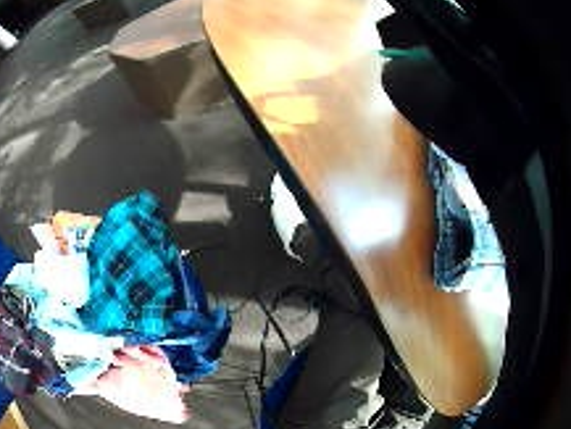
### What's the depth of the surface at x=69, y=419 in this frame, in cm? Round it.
Somewhere near 37 cm.

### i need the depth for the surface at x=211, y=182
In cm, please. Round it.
About 91 cm from the camera.

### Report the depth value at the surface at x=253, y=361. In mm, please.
Roughly 787 mm from the viewpoint.

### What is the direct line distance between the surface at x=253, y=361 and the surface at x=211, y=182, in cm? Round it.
It comes to 86 cm.

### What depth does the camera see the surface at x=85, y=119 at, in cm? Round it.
Roughly 86 cm from the viewpoint.

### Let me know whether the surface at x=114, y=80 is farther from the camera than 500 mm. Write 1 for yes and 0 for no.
1

